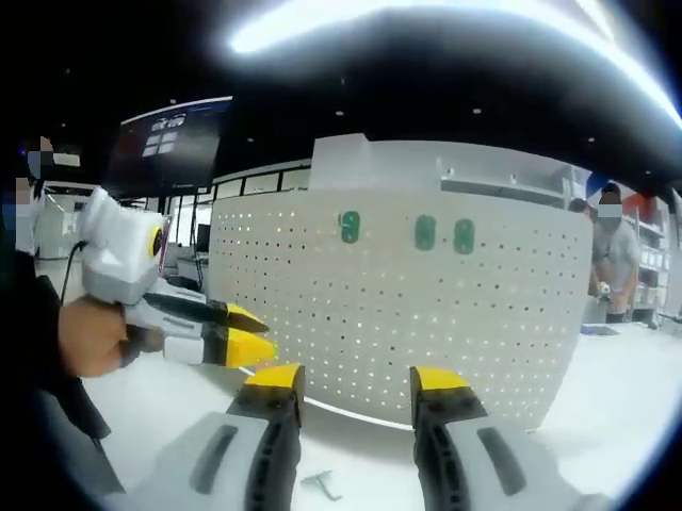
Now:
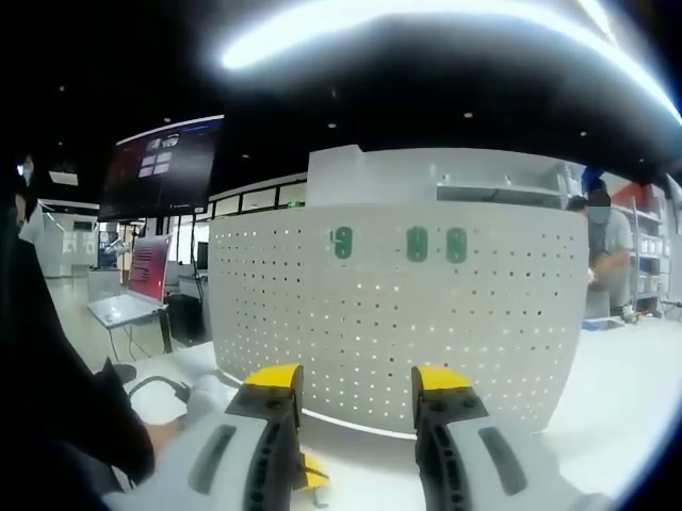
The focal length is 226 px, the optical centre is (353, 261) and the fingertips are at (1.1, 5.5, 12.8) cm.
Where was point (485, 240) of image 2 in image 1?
[492, 233]
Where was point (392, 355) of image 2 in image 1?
[393, 343]
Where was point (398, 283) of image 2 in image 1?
[403, 271]
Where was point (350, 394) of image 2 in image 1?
[348, 381]
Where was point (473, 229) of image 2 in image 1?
[481, 221]
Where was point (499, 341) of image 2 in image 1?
[500, 335]
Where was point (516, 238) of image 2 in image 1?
[522, 234]
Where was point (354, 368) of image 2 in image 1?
[354, 355]
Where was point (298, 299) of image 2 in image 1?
[301, 283]
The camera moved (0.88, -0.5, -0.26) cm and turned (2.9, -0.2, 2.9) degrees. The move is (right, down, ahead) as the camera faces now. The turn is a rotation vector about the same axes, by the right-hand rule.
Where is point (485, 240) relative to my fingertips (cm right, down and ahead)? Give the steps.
Same point in image 1: (492, 233)
Lens distortion: too large to triangulate
Depth by eye ≈ 25.1 cm
Right of the camera ≈ 16.7 cm
Down from the camera ≈ -2.7 cm
From the fingertips = (right, down, depth) - fingertips = (16.7, -2.7, 25.1) - (1.1, 5.5, 12.8) = (15.6, -8.2, 12.3) cm
Is that point where the fingertips would close? no
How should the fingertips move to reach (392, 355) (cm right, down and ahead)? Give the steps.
Same point in image 1: (393, 343)
Lens distortion: small
With the camera's turn undone = (393, 343) rotated by (-2.9, 0.2, -2.9) degrees = (399, 354)
Shift in x = 399 - 392 = 7 px, too small to triangulate
Depth by eye ≈ 29.3 cm
Right of the camera ≈ 5.4 cm
Down from the camera ≈ 13.2 cm
From the fingertips = (right, down, depth) - fingertips = (5.4, 13.2, 29.3) - (1.1, 5.5, 12.8) = (4.3, 7.7, 16.5) cm
Is that point where the fingertips would close? no
